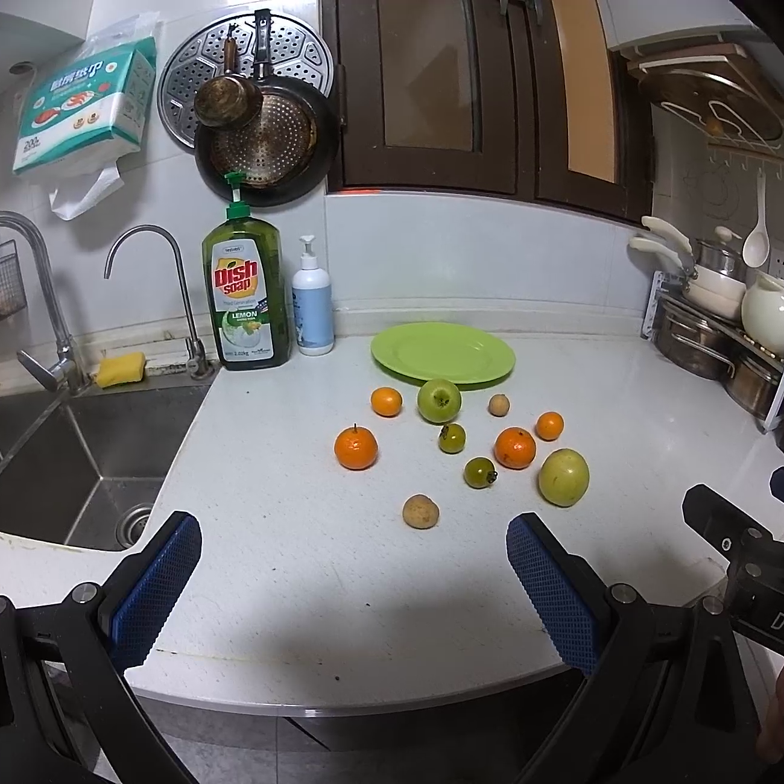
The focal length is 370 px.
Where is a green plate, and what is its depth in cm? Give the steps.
Location: (430, 350)
Edge pixels: (371, 344), (515, 361)
Span in pixels = √((515 - 371)² + (361 - 344)²) = 145 px
Real span ≈ 22.2 cm
Depth = focal length · real span / span in pixels = 370 · 22.2 / 145 = 56.6 cm
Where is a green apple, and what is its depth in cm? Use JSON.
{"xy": [564, 474], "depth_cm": 28.3}
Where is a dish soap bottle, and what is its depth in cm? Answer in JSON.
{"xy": [242, 251], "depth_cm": 45.2}
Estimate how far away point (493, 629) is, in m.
0.209
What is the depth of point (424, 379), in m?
0.473
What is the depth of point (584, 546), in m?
0.257
